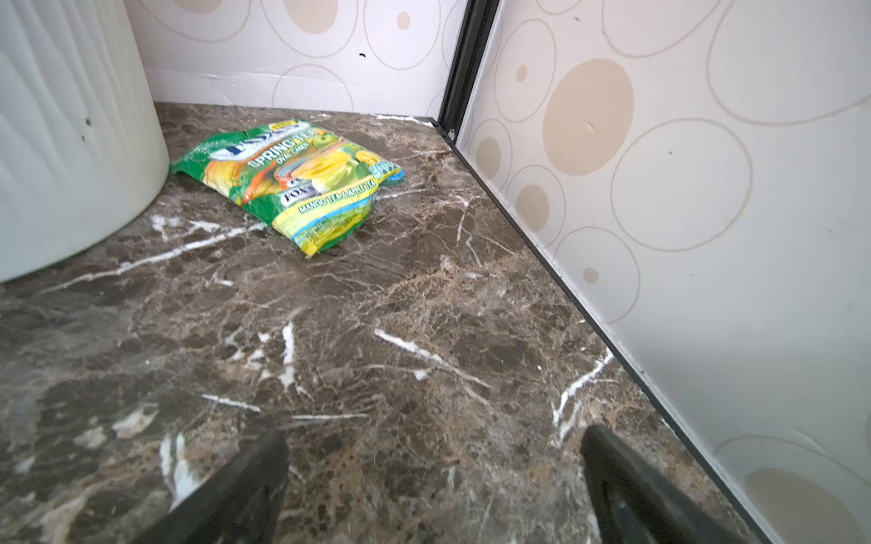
### How far does the TCP still need to travel forward to reach the level of the green-yellow snack packet at pixel (300, 176), in metres? Round it. Number only.
0.18

### How far does the TCP still need to travel forward to reach the level of the white ribbed bin at pixel (83, 146), in metres? Round it. Number only.
0.12

### How much should the hand move up or down, in its own frame, to line up with the white ribbed bin at pixel (83, 146), in metres? Round it. Number only. Count up as positive.
+0.07

### To center the gripper on the white ribbed bin at pixel (83, 146), go left or right?
left

### how much to move the arm left or right and up or down so it lines up with the green-yellow snack packet at pixel (300, 176)
Give it in metres. Round it. Number only. Positive means right and up.
[-0.10, +0.04]

